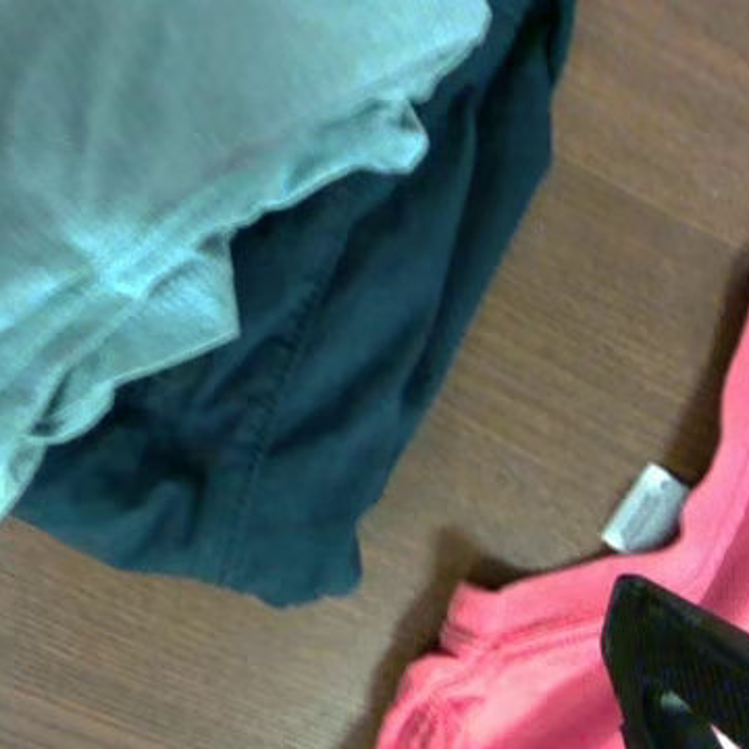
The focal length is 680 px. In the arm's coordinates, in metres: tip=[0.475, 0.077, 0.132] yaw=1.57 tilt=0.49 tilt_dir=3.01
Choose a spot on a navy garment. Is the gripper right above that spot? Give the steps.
Navy garment: at (219, 485)
Going straight down, the gripper lands at: (254, 506)
Offset right in the image: about -0.010 m
Offset up in the image: about 0.005 m
Image right, in the arm's axes = (cos(yaw), sin(yaw)) = (cos(1.57), sin(1.57)) = (0.001, 1.000)
Image up, in the arm's axes = (-sin(yaw), cos(yaw)) = (-1.000, 0.001)
Move = offset right * image right + offset up * image up = -0.010 * (0.001, 1.000) + 0.005 * (-1.000, 0.001) = (-0.005, -0.010) m
Goal = tip + move = (0.475, 0.077) + (-0.005, -0.010) = (0.470, 0.067) m
Length of the move = sqrt((-0.005)^2 + (-0.010)^2) = 0.011 m
Lined up (within 0.02 m)? 0.011 < 0.02, so yes
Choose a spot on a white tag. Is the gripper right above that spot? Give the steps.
White tag: at (643, 523)
Going straight down, the gripper lands at: (254, 506)
Offset right in the image: about 0.143 m
Offset up in the image: about -0.014 m
Image right, in the arm's axes = (cos(yaw), sin(yaw)) = (cos(1.57), sin(1.57)) = (0.001, 1.000)
Image up, in the arm's axes = (-sin(yaw), cos(yaw)) = (-1.000, 0.001)
Move = offset right * image right + offset up * image up = 0.143 * (0.001, 1.000) + (-0.014) * (-1.000, 0.001) = (0.014, 0.143) m
Goal = tip + move = (0.475, 0.077) + (0.014, 0.143) = (0.489, 0.220) m
Length of the move = sqrt(0.014^2 + 0.143^2) = 0.144 m
Lined up (within 0.02 m)? 0.144 >= 0.02, so no
